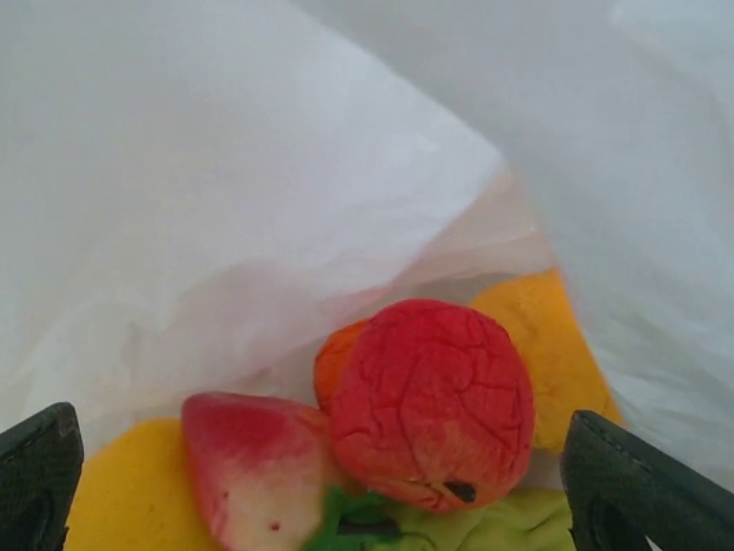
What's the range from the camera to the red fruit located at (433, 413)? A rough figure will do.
0.14 metres
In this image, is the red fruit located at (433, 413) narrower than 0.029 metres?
no
